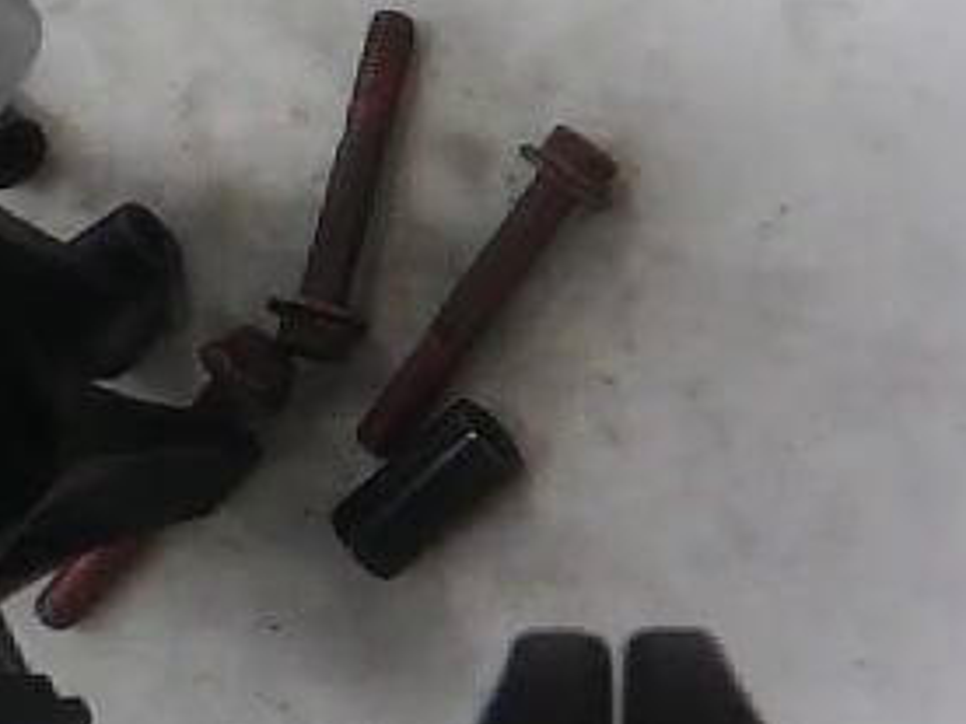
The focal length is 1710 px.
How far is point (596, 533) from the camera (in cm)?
32.4
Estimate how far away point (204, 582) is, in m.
0.352
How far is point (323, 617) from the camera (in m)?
0.341
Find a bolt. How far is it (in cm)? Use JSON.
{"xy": [579, 173], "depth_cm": 32.8}
